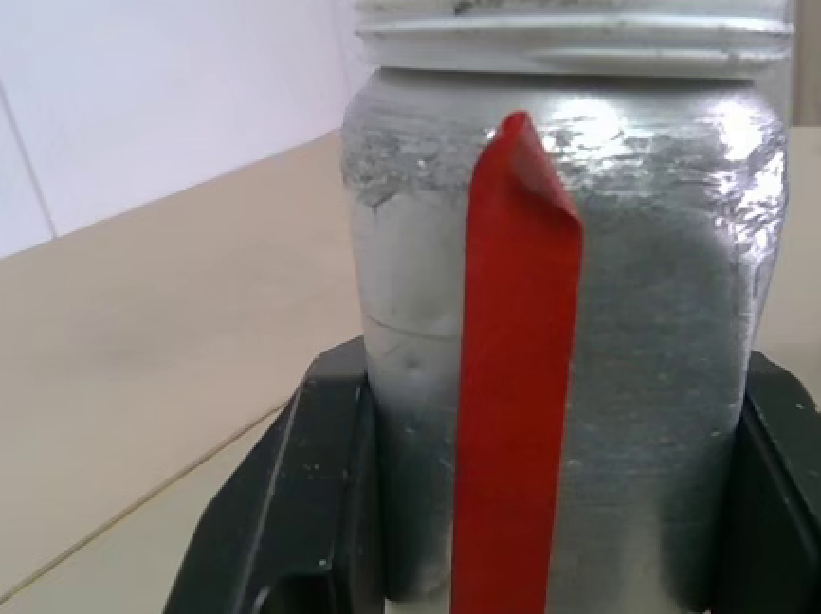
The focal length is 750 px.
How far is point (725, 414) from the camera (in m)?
0.069
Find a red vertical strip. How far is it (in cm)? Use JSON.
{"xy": [522, 228], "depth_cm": 5.9}
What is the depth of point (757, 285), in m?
0.067
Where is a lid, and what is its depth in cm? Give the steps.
Location: (471, 23)
Endpoints: (357, 17), (791, 28)
Apparent size = sqrt((791 - 357)^2 + (28 - 17)^2) = 434 px
True size ≈ 3.7 cm
Distance = focal length * true size / apparent size = 750 * 3.7 / 434 = 6.4 cm
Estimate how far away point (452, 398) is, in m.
0.068
